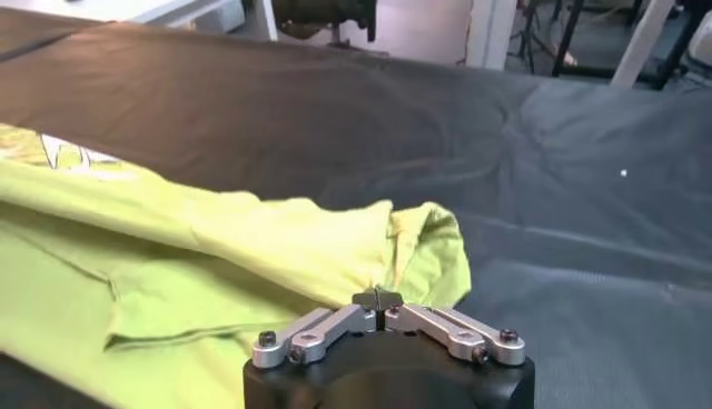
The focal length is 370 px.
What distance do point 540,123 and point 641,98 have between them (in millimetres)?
143

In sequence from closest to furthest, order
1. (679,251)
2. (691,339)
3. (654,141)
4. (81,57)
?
(691,339) < (679,251) < (654,141) < (81,57)

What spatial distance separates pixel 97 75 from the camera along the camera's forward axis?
57.1 centimetres

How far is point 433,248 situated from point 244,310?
5.65 inches

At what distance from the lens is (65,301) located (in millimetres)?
263

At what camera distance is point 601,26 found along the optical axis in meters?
2.499

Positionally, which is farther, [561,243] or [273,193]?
[273,193]

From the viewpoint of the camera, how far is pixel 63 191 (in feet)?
0.923

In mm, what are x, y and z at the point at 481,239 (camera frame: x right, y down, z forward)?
(103, 24, 305)

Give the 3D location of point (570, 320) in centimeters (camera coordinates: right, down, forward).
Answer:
(14.7, 7.6, 25.2)

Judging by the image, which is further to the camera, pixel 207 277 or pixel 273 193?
pixel 273 193

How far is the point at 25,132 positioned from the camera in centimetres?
38.8

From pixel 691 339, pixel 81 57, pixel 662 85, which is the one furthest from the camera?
pixel 662 85

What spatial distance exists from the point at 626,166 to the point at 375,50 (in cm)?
235.1

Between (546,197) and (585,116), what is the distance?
156mm

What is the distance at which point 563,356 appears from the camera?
23.5 centimetres

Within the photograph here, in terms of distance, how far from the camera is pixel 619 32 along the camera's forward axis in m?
2.418

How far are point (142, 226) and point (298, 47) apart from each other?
43.8 centimetres

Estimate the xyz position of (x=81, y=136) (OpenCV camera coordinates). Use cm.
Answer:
(-34.0, -9.2, 44.8)

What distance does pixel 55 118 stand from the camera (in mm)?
482

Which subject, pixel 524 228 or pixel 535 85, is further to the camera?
pixel 535 85

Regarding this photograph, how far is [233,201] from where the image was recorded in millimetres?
298

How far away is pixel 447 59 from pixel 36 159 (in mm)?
2345
